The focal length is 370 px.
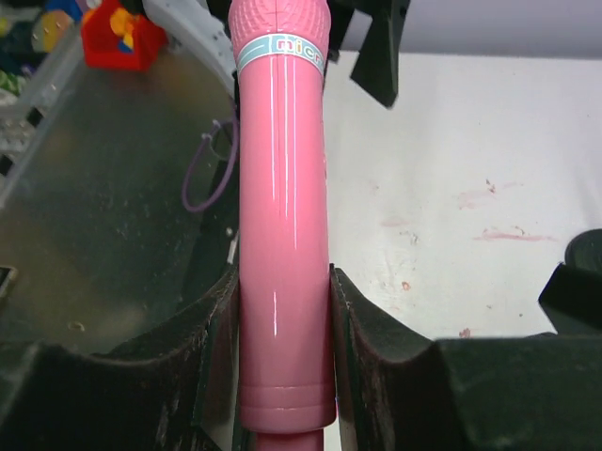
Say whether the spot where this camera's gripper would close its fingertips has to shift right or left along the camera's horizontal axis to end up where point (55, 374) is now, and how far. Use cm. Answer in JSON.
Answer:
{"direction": "left", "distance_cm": 1.9}

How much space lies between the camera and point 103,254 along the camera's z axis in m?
0.56

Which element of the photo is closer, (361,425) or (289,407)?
(361,425)

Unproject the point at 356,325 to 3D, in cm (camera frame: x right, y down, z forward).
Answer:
(1.2, 2.3, 8.7)

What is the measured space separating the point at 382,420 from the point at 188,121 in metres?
0.69

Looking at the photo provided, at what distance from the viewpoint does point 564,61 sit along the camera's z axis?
0.68 m

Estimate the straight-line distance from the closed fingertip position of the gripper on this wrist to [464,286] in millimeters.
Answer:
411

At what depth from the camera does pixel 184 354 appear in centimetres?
6.9

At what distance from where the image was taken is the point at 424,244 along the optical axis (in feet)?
1.72

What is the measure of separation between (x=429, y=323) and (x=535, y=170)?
0.31m

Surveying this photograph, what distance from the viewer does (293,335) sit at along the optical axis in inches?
4.62

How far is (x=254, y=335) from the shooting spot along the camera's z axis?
119mm

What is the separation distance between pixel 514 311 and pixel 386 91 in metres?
0.35

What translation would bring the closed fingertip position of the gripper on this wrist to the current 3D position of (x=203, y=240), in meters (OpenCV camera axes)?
(-0.144, -0.001, 0.406)

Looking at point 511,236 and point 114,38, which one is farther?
point 114,38

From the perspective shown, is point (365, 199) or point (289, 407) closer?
point (289, 407)

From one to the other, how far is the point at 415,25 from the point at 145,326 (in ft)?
2.36

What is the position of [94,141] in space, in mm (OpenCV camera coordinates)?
(-386, -159, 675)

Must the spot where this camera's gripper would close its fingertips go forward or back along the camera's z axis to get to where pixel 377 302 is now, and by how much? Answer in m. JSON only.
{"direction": "forward", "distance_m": 0.341}

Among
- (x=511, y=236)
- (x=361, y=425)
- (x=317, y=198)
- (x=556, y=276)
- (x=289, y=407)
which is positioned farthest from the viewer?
(x=511, y=236)

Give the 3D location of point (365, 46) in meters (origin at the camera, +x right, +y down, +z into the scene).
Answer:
(0.051, -0.150, 0.304)

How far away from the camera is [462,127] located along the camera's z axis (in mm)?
621

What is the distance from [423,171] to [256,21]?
48.8 cm

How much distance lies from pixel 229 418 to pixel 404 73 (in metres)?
0.72

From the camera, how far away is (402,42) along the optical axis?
0.75 meters

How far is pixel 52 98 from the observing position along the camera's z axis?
29.33 inches

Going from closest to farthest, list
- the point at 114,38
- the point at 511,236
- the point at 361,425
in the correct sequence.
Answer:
the point at 361,425 < the point at 511,236 < the point at 114,38
